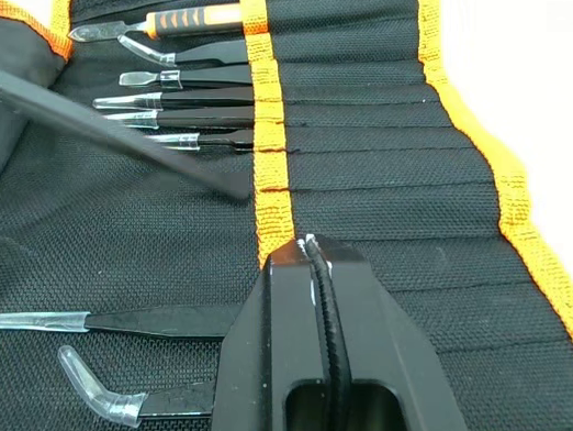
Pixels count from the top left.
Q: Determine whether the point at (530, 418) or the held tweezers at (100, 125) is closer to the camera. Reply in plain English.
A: The point at (530, 418), I think.
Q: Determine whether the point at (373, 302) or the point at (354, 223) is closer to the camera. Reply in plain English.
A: The point at (373, 302), I think.
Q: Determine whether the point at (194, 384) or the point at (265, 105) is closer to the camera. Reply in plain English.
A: The point at (194, 384), I think.
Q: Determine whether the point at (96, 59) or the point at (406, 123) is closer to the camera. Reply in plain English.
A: The point at (406, 123), I think.
